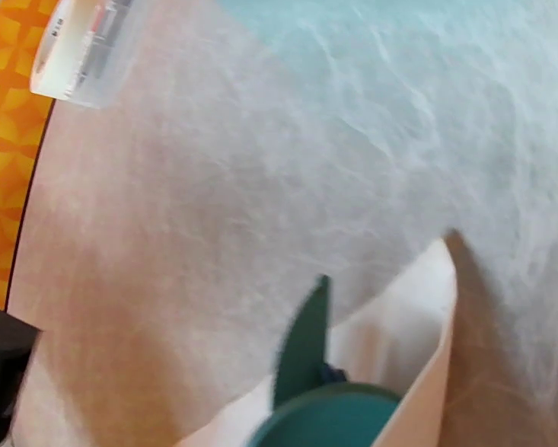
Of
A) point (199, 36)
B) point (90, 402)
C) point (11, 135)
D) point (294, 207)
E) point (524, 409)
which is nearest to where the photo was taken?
point (524, 409)

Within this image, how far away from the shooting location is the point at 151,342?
8.38 inches

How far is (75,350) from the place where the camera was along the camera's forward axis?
294 mm

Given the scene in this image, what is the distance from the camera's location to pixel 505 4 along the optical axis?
110 mm

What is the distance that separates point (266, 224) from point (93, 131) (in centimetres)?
23.0

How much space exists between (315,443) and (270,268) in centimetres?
7.1

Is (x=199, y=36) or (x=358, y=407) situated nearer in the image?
(x=358, y=407)

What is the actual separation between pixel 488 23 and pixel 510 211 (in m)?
0.050

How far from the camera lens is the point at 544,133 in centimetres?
9.8

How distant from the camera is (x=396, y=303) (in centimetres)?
12.0

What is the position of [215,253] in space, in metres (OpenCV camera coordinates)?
(-0.023, 0.011, 0.186)

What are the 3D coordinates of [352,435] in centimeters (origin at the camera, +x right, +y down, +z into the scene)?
(1.5, 4.3, 9.7)

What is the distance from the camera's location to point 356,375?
0.125 meters

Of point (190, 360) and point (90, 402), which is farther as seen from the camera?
point (90, 402)

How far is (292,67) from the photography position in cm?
17.3

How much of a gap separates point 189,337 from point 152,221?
6.7cm

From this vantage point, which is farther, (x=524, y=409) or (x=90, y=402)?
(x=90, y=402)

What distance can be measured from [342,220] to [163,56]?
7.06 inches

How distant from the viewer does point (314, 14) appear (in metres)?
0.169

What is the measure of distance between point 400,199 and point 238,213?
7.0 cm

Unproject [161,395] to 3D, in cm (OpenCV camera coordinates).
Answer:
(-4.9, 7.0, 20.0)

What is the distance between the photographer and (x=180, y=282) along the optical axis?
0.203 meters

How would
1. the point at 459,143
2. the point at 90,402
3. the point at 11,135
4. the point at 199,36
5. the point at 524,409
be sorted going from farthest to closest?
the point at 11,135 → the point at 90,402 → the point at 199,36 → the point at 459,143 → the point at 524,409
